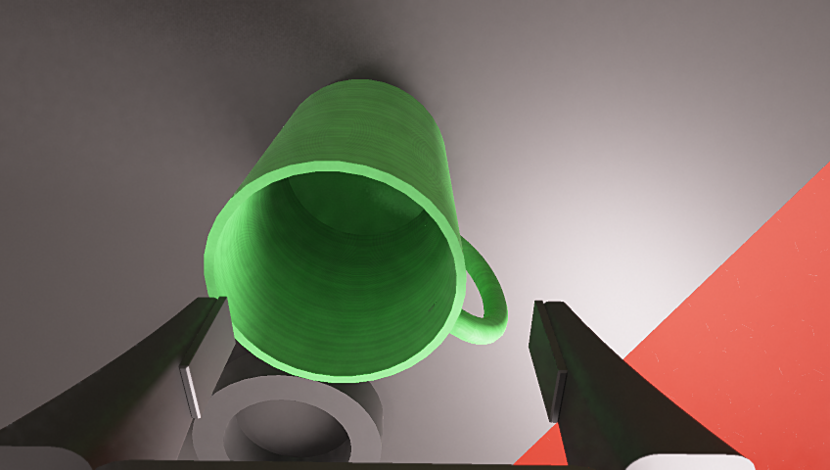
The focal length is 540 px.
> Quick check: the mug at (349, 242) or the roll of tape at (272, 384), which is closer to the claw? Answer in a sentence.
Out of the mug at (349, 242) and the roll of tape at (272, 384), the TCP is closer to the mug.
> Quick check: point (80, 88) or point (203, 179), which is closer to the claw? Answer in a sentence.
Out of point (80, 88) and point (203, 179), the TCP is closer to point (203, 179).
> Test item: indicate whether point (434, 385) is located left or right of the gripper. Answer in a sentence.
The lateral correction needed for point (434, 385) is to the right.
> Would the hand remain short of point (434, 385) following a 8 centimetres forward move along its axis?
Yes.
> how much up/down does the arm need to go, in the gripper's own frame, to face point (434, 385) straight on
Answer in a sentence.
On the wrist cam picture, point (434, 385) is away from where the fingers aim, vertically, by 13.5 centimetres down.
